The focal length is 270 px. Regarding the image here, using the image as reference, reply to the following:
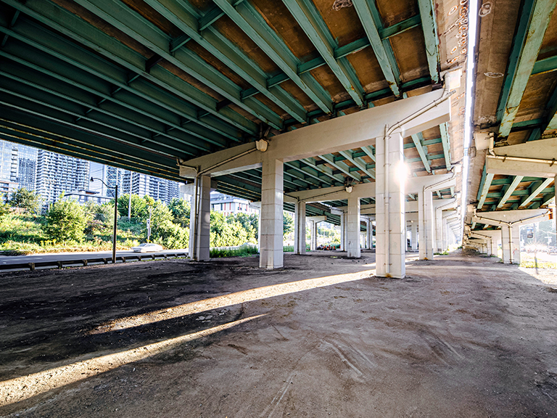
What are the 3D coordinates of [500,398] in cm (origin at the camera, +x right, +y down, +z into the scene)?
(229, 196, 272)

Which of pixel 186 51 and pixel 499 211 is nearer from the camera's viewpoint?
pixel 186 51

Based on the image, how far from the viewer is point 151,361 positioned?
3561 millimetres

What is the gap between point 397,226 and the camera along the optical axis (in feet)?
37.1

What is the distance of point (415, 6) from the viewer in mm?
7374

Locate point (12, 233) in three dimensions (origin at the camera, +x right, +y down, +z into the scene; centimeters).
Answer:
(-3212, 297, 3254)

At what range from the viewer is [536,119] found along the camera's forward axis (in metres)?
8.79

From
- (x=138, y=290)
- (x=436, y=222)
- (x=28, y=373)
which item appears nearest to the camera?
(x=28, y=373)

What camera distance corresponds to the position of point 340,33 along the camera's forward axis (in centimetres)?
844

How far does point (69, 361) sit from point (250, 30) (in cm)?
853

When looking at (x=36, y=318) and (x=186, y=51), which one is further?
(x=186, y=51)

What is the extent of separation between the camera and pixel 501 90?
24.3 feet

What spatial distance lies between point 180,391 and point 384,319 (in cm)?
421

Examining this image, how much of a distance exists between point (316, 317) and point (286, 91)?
31.6ft

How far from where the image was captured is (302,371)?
331 cm

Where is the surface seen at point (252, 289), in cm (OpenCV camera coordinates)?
(-83, 264, 867)

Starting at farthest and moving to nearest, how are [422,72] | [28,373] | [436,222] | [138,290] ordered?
[436,222] → [422,72] → [138,290] → [28,373]

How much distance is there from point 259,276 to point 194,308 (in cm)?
587

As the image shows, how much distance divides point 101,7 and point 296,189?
25293mm

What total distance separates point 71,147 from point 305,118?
15299 millimetres

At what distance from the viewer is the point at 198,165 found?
2003cm

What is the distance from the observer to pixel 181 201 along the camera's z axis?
63.3m
